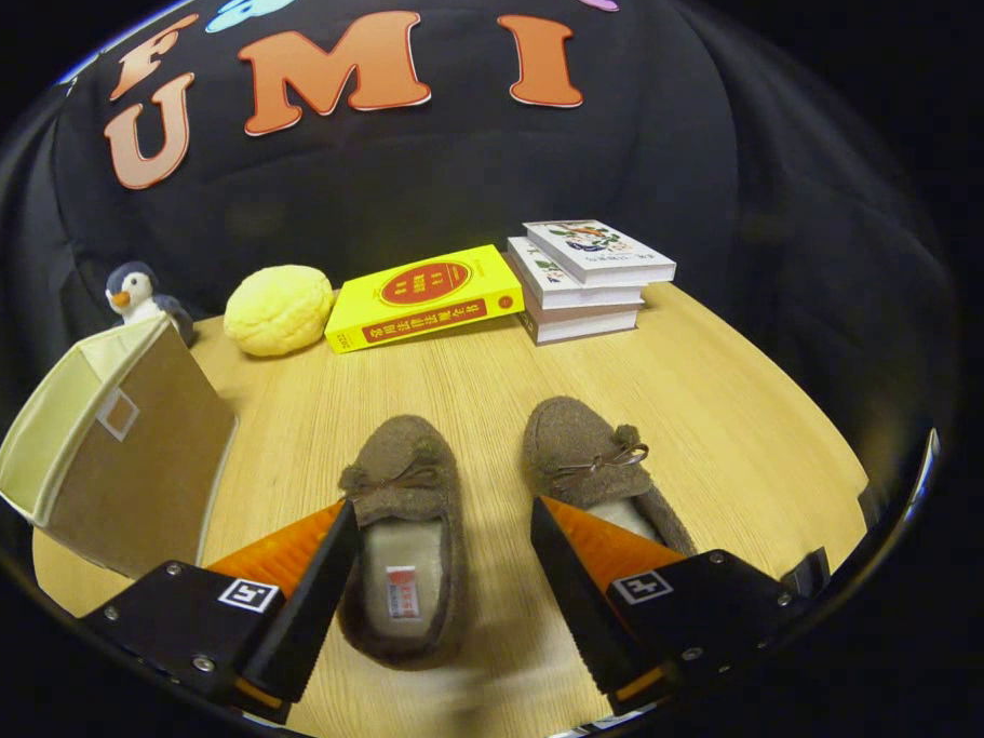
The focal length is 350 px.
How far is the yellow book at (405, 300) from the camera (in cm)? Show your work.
Physical size ≈ 25.8 cm
Edge pixels: (329, 318), (514, 276)
Apparent size = √((514 − 329)² + (318 − 276)²) = 190 px
Depth = focal length × physical size ÷ apparent size = 350 × 25.8 ÷ 190 = 47.5 cm
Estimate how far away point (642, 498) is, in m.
0.18
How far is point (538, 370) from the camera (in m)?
0.39
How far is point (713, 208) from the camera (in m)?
0.59
